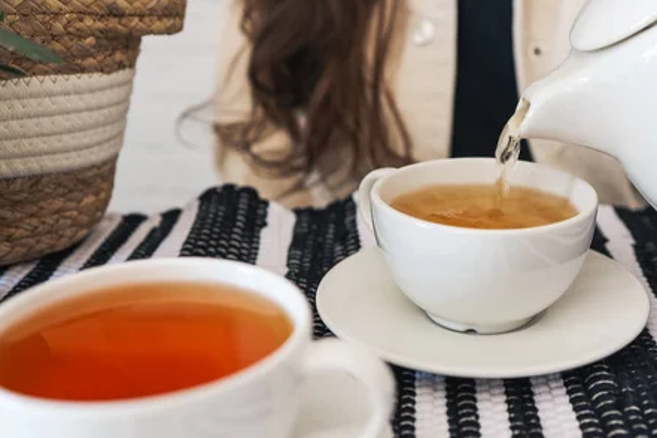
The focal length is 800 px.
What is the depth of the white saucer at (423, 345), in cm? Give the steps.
Opposite edges: (316, 310), (649, 316)
Actual size ≈ 20.4 cm
Apparent size = √((649 - 316)² + (316 - 310)²) = 333 px
Depth = focal length × actual size / apparent size = 800 × 20.4 / 333 = 49.0 cm
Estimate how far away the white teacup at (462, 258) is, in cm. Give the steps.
Opposite edges: (358, 212), (597, 212)
Actual size ≈ 13.9 cm
Apparent size = 597 - 358 = 239 px
Depth = focal length × actual size / apparent size = 800 × 13.9 / 239 = 46.5 cm
